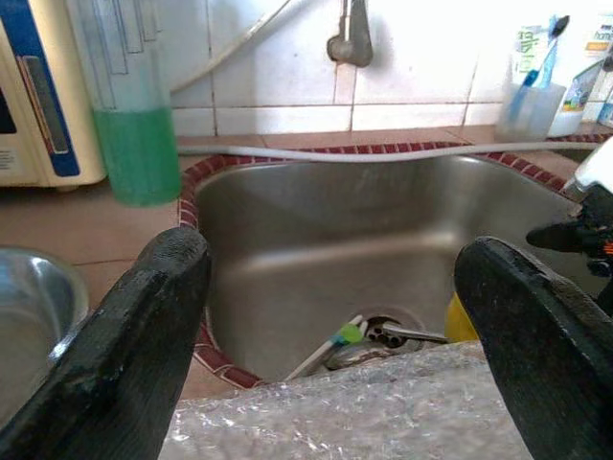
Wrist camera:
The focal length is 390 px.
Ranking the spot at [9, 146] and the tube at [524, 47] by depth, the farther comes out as the tube at [524, 47].
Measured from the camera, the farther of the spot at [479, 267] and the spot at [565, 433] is the spot at [479, 267].
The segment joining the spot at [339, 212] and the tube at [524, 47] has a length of 32 cm.
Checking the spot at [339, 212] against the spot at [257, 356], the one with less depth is the spot at [257, 356].
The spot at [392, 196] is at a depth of 53 cm.
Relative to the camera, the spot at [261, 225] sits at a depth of 49 cm.
